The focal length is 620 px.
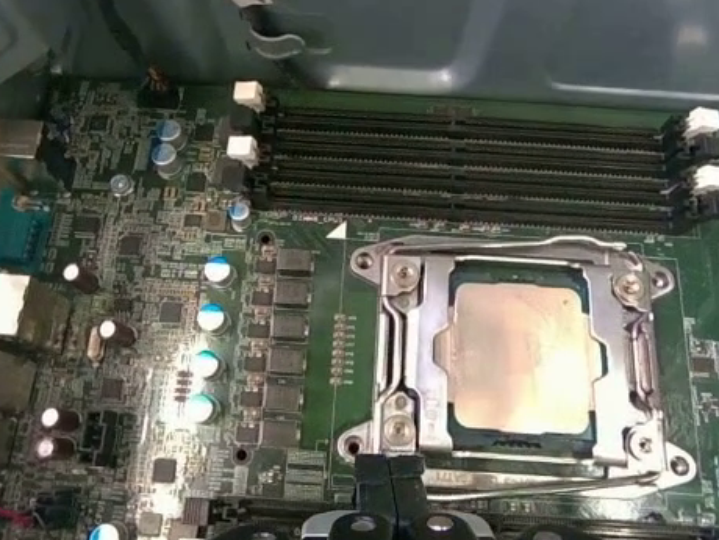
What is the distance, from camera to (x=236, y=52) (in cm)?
20.2

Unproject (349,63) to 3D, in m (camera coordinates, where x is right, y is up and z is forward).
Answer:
(-0.004, 0.071, 0.210)

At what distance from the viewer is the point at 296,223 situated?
0.201m

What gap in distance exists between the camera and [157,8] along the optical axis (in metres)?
0.181

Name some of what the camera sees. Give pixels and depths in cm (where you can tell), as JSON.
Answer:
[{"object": "corner screw post", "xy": [397, 420], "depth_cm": 17.8}, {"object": "small capacitors", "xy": [214, 316], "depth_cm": 18.2}, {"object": "thin wire lever", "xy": [586, 484]}, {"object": "green motherboard", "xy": [135, 381], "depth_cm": 18.5}, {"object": "cpu cover", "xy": [641, 363], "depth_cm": 18.5}]

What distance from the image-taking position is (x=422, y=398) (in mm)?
179

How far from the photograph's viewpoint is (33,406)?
18.1cm

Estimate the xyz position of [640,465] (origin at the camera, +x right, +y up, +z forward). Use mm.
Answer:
(78, -55, 176)

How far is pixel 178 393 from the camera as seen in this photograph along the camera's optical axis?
184 mm

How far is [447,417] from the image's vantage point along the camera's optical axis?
0.179 m

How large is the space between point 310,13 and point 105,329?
0.112m

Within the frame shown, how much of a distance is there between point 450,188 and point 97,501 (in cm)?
14.1

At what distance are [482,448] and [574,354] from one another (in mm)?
38

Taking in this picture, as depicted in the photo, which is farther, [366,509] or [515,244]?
[515,244]

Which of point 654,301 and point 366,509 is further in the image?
point 654,301

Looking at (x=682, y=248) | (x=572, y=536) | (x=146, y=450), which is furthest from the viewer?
(x=682, y=248)

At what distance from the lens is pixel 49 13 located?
0.526ft

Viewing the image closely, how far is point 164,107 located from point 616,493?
18.8 centimetres
